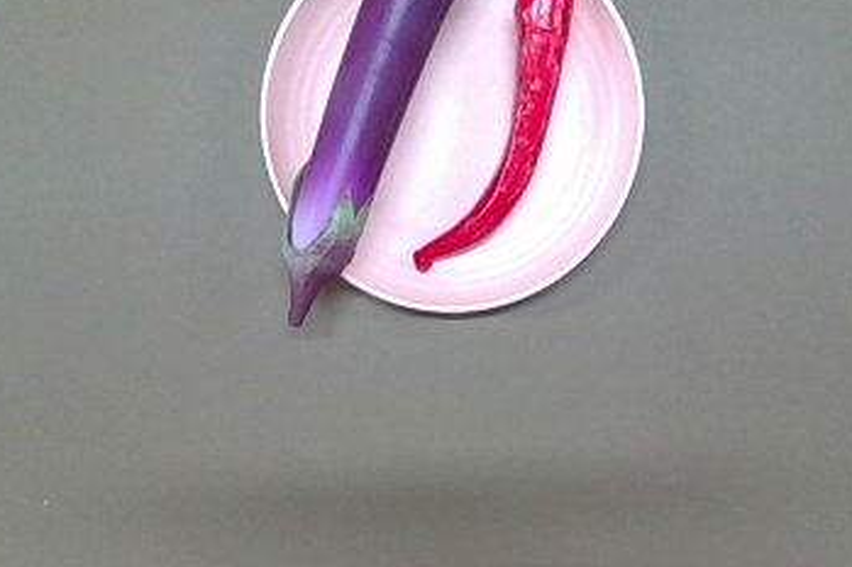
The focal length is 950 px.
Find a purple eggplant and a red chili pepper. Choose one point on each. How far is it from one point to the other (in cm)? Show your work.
Purple eggplant: at (384, 57), depth ~ 44.7 cm
Red chili pepper: at (518, 133), depth ~ 48.6 cm
Gap in the image plane ~ 7.1 cm
Depth gap = 48.6 - 44.7 = 3.9 cm
Total distance = sqrt(gap in the image plane**2 + depth gap**2) = sqrt(7.1**2 + 3.9**2) = 8.1 cm
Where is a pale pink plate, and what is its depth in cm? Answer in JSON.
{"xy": [604, 106], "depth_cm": 48.8}
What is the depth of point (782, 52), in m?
0.495
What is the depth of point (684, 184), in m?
0.507
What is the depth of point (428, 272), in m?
0.509
